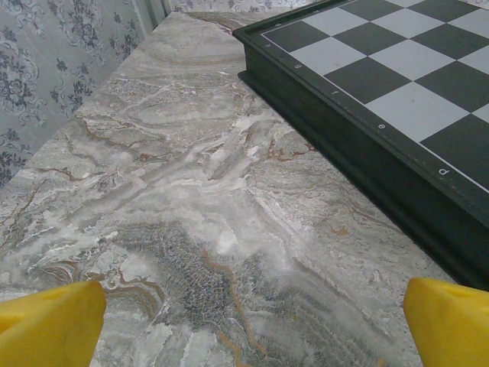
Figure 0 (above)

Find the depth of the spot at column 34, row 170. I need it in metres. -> 0.231
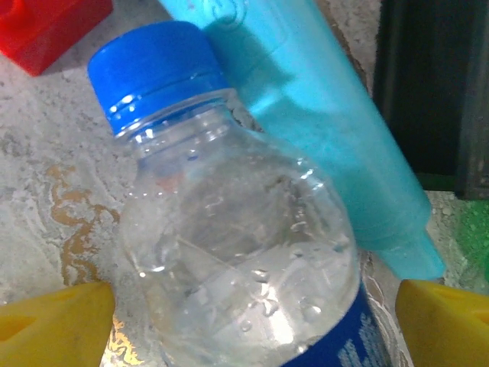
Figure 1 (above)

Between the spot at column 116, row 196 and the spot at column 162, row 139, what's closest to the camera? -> spot at column 162, row 139
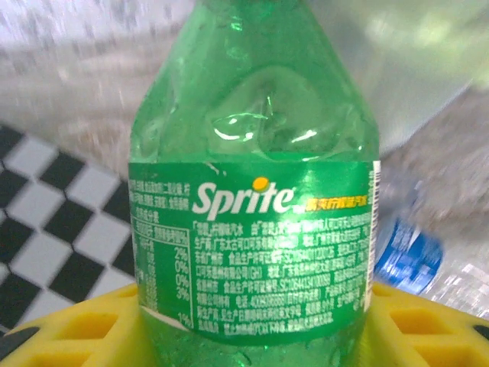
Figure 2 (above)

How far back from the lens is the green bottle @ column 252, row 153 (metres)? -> 0.063
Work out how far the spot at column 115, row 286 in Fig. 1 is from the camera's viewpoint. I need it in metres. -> 0.097
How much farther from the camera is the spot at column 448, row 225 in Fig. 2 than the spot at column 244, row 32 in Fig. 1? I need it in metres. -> 0.271
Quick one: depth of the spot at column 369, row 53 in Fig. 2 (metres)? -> 0.190
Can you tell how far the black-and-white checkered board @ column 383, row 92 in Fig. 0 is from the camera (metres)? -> 0.183
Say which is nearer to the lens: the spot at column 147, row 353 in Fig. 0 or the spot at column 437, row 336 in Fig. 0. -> spot at column 437, row 336 in Fig. 0
